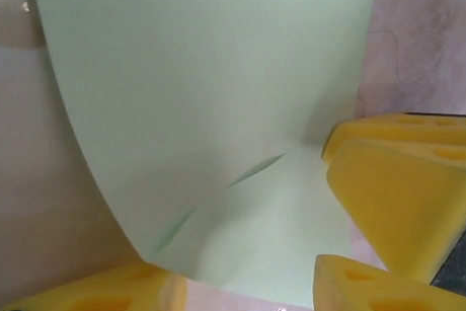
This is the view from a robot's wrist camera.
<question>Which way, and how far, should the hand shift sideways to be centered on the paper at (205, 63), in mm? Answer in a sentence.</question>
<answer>Laterally, the paper at (205, 63) lies away from the gripper tips by 10 millimetres to the left.</answer>
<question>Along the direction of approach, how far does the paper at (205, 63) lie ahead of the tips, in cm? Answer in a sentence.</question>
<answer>For the fingertips to be even with the paper at (205, 63), the arm must advance 1.6 centimetres.</answer>
